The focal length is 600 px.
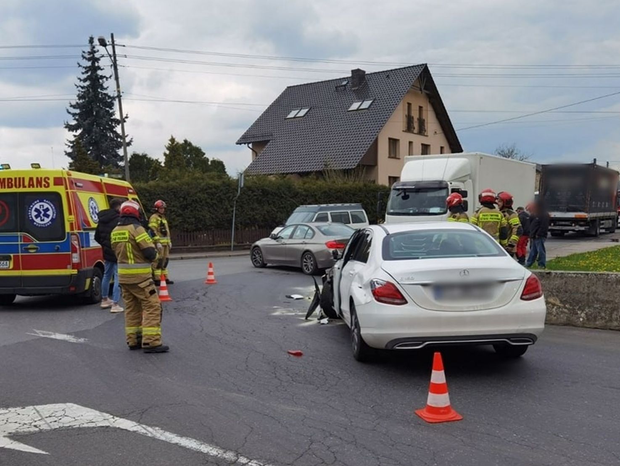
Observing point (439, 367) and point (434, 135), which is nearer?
point (439, 367)

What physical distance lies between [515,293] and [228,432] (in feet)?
9.72

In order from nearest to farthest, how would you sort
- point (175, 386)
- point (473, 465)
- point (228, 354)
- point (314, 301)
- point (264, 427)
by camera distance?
point (473, 465) < point (264, 427) < point (175, 386) < point (228, 354) < point (314, 301)

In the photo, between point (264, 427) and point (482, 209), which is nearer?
point (264, 427)

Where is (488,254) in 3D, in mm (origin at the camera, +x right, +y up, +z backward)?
(1801, -218, -6091)

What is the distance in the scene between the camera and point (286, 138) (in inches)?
1512

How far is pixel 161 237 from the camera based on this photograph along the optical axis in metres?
12.4

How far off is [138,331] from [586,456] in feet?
16.4

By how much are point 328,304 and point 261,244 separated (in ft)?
27.2

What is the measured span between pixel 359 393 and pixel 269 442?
4.36 feet

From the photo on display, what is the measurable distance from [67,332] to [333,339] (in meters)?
3.62

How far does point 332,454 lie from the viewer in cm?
400

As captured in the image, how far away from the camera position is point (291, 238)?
1560 cm

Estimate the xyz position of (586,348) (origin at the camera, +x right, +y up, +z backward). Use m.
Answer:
(3.19, -1.33, -6.99)

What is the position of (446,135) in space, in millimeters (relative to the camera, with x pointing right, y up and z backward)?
(10195, 7263, -45112)

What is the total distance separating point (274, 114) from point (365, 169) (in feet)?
30.7

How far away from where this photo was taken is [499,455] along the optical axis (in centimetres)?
396

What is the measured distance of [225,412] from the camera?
483 cm

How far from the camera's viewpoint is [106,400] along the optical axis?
516 cm

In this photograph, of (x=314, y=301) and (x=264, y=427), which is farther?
(x=314, y=301)

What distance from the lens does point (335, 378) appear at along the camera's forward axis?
5806 millimetres

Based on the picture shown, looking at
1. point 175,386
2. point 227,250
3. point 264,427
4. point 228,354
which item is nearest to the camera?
point 264,427

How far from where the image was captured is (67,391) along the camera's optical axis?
5.44 metres
